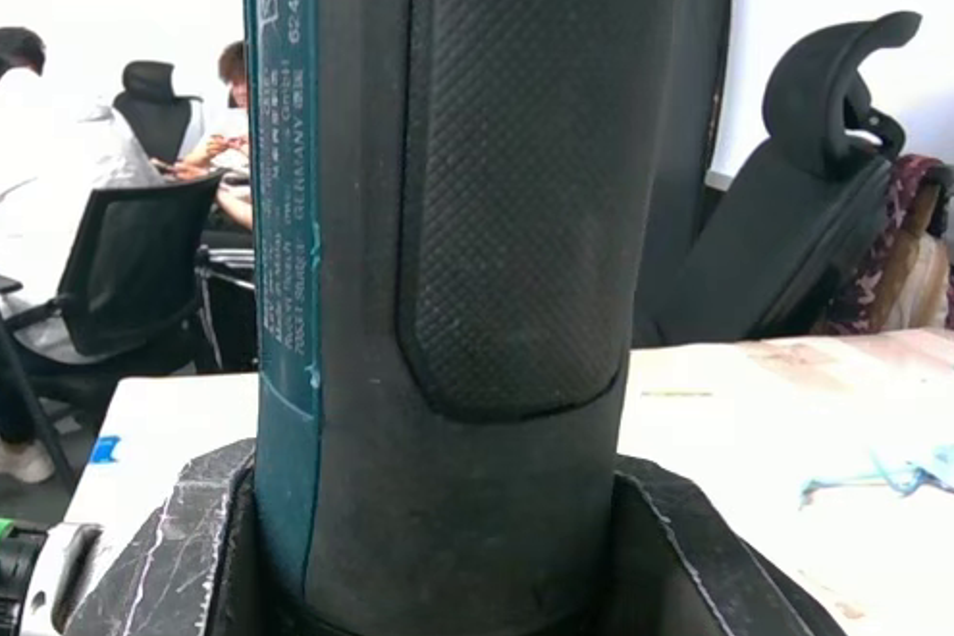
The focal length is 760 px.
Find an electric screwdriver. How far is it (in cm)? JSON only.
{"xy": [455, 76], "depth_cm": 5.5}
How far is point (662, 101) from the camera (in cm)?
6.3
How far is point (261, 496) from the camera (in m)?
0.076
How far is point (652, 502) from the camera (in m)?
0.073
